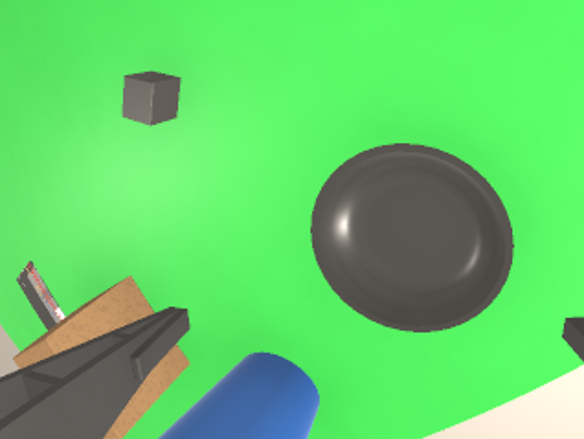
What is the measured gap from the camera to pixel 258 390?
8.18 inches

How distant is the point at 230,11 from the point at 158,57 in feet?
0.15

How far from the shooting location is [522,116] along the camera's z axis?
0.14 metres

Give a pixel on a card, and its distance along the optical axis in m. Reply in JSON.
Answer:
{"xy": [39, 296], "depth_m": 0.345}

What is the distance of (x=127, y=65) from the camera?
0.21 metres

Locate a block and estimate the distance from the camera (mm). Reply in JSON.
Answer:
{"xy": [151, 98], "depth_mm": 184}

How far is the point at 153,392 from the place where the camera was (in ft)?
0.80

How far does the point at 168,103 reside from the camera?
19.5 centimetres

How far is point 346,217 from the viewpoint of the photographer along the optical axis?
17.7 centimetres

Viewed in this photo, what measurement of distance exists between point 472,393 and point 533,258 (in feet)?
0.27

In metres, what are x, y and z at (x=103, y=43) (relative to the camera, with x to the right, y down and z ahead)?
(-0.105, -0.092, 0.212)

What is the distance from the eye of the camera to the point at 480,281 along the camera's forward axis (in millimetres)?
157

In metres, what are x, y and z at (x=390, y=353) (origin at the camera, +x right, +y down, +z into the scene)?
(0.046, 0.065, 0.203)

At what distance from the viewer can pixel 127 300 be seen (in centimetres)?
25.8

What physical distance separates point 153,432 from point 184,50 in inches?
12.35

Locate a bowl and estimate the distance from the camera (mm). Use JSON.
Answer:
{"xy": [412, 237], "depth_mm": 171}
